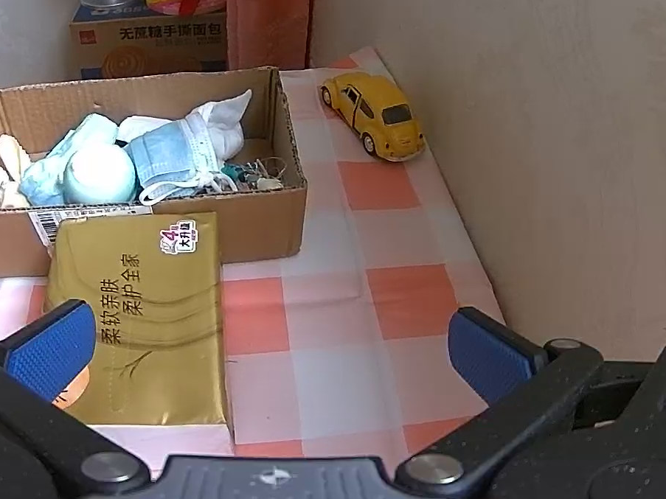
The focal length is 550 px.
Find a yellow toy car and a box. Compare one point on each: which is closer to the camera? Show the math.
Yellow toy car: at (368, 103), depth ≈ 44.1 cm
Box: at (257, 222), depth ≈ 33.5 cm
Comparison: 33.5 < 44.1
Closer to the camera: box
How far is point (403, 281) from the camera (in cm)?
35.1
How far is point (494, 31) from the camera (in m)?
0.33
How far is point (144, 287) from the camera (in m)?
0.27
